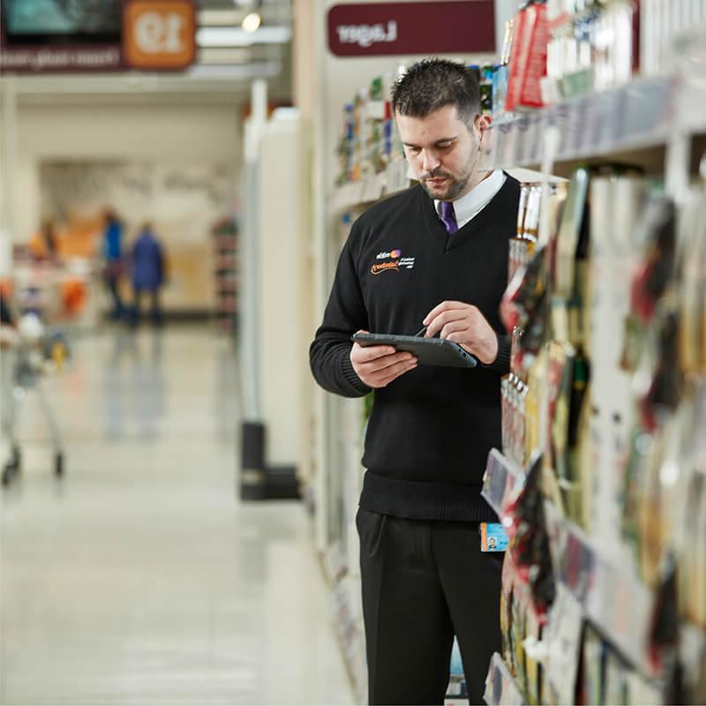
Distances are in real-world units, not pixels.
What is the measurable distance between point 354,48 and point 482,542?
4400mm

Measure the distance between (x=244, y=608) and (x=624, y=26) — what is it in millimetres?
7126

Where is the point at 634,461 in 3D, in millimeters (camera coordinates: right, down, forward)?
(316, 122, 2661)

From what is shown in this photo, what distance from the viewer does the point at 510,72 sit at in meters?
3.58

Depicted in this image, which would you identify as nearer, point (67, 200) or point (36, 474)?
point (36, 474)

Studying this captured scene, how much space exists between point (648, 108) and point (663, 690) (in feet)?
2.04

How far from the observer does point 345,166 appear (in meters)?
8.61

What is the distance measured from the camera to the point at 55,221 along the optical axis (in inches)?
2023

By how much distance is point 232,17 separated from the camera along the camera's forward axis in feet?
109

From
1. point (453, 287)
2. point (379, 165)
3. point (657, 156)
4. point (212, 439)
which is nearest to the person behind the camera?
point (657, 156)

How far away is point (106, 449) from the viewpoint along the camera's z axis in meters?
17.5

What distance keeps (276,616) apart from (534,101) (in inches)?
248

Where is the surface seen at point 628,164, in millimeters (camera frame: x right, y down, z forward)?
(371, -254, 3189)

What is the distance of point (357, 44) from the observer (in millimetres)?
8801

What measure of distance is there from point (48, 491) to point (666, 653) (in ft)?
39.7

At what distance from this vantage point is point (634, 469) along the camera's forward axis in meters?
2.65

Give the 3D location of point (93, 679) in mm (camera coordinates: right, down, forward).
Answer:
(-888, 1121, 8121)

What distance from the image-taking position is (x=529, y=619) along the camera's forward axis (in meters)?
3.68

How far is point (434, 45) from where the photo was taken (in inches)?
325

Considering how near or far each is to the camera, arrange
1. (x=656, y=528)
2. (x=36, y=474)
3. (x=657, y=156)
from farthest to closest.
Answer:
1. (x=36, y=474)
2. (x=657, y=156)
3. (x=656, y=528)

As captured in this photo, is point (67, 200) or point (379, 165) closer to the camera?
point (379, 165)

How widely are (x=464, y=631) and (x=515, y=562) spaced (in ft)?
4.38

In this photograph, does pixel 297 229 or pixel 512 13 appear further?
pixel 297 229
